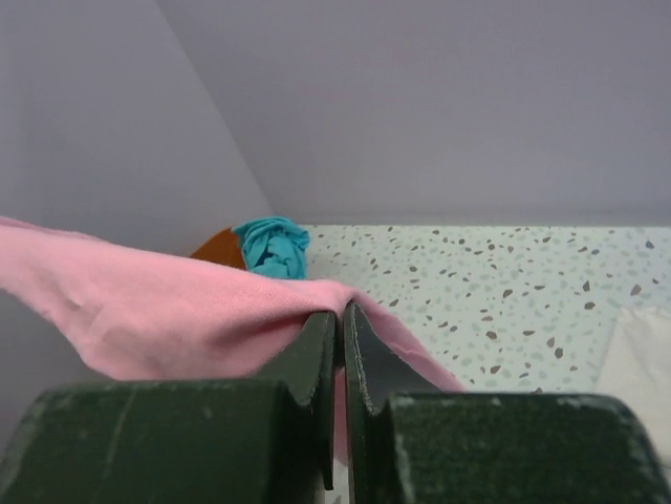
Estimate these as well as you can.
Operator: What's the depth of the surface at column 232, row 124 in this frame? Round it.
Robot: 44 inches
Operator: What depth would a depth sensor at the camera report for the surface at column 290, row 299? Round it.
Robot: 5 inches
Operator: what depth is the surface at column 188, row 86 at
Round it.
Robot: 41 inches
